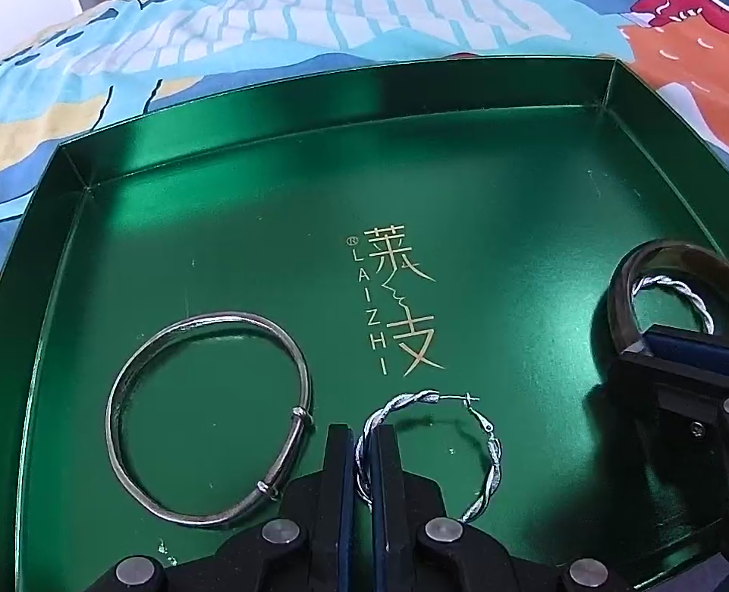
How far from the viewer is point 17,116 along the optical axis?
31.4cm

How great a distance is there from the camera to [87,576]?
105mm

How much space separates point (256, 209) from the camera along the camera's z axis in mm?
192

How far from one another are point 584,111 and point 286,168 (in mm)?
164

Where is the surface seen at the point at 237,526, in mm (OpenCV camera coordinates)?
(-35, 63, 114)

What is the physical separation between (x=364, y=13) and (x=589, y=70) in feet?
0.604

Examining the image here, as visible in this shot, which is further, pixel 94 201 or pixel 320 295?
pixel 94 201

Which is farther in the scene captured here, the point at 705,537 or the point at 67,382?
the point at 67,382

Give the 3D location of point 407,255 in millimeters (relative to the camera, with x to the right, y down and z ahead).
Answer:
(16, -15, 170)

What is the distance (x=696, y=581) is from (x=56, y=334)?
0.242 metres

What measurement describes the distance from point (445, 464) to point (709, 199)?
16.5 cm

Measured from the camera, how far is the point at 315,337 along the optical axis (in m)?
0.152

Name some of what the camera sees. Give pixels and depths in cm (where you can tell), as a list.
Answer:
- plain silver bangle (207, 417)
- twisted silver hoop (482, 444)
- green tray (215, 224): 18.8 cm
- dark brown bangle (691, 262)

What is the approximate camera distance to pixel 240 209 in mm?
192

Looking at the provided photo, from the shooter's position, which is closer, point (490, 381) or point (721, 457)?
point (721, 457)

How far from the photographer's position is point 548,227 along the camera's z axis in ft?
0.575

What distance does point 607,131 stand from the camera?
0.214m

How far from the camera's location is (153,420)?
0.135 m
